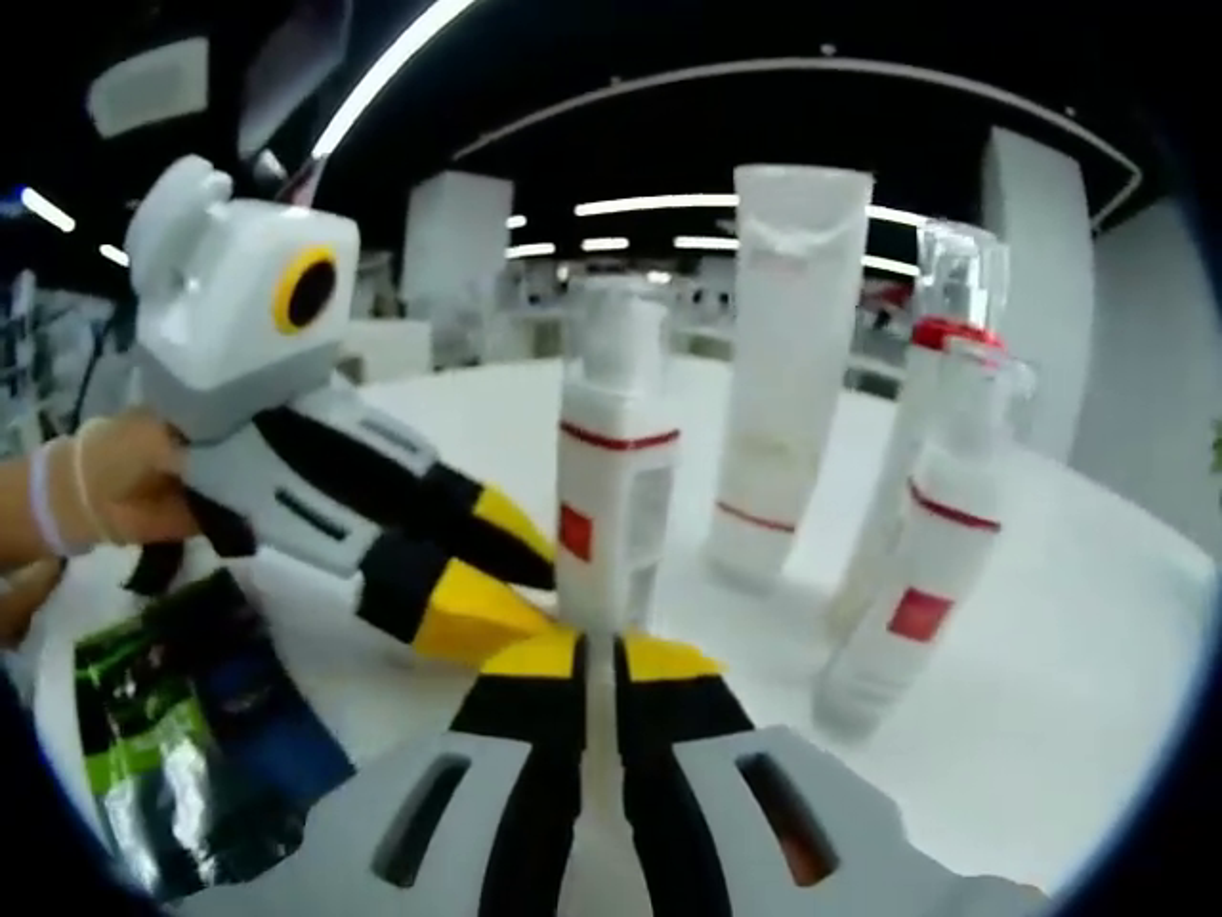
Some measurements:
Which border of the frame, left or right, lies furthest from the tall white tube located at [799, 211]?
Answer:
Left
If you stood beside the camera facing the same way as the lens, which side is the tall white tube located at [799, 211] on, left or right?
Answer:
Right
